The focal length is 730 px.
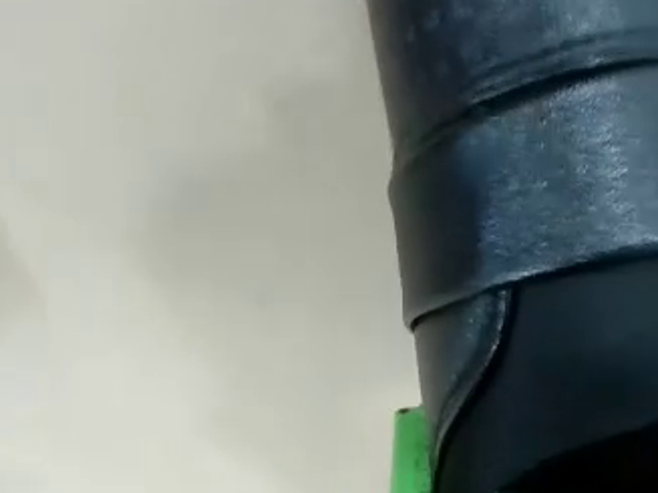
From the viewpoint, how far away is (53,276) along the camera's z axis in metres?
0.297

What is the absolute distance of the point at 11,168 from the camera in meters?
0.273

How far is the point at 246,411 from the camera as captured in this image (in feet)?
1.057

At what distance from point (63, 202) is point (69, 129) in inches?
1.23

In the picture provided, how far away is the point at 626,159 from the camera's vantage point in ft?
0.282

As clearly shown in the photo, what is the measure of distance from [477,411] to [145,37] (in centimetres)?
19.3

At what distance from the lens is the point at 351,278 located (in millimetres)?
282

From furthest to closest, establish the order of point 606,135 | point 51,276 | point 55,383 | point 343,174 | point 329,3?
1. point 55,383
2. point 51,276
3. point 343,174
4. point 329,3
5. point 606,135

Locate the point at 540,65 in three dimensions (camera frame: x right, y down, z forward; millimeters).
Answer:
(27, -24, 92)

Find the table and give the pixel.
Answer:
[55,198]

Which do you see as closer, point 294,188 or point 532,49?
point 532,49

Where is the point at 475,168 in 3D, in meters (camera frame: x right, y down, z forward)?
(0.020, -0.011, 0.097)

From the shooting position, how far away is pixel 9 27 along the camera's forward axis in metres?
0.244

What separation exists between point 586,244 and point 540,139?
1.5cm

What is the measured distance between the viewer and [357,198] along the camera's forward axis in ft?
0.869

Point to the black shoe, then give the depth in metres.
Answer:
[594, 95], 0.088 metres

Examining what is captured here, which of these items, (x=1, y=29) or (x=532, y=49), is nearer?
(x=532, y=49)

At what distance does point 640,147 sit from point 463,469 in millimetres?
52

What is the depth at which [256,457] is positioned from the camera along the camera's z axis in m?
0.336
